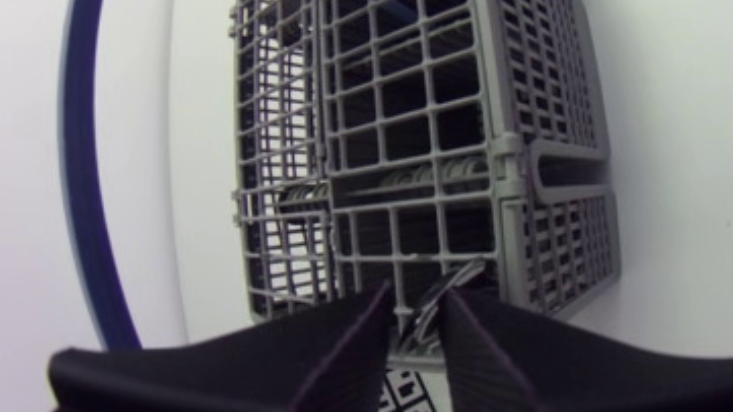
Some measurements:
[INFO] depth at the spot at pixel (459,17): 5.4 inches
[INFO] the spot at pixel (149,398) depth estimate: 1.6 inches
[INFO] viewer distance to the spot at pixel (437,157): 5.4 inches
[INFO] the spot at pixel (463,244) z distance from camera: 5.4 inches
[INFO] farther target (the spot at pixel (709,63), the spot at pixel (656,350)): The spot at pixel (656,350)
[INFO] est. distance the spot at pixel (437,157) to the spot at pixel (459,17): 1.9 inches
